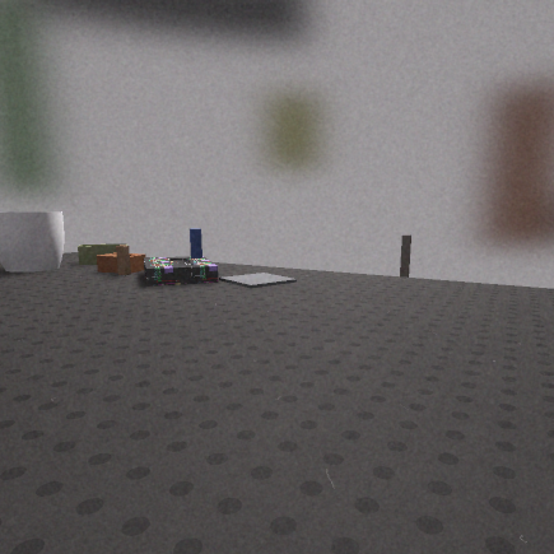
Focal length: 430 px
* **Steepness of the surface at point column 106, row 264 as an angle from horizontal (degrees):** 90
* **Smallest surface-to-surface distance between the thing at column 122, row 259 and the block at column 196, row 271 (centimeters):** 2.5
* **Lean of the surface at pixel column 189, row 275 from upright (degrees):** 0
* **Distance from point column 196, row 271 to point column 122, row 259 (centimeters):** 18.2
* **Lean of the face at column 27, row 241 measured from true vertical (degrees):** 6
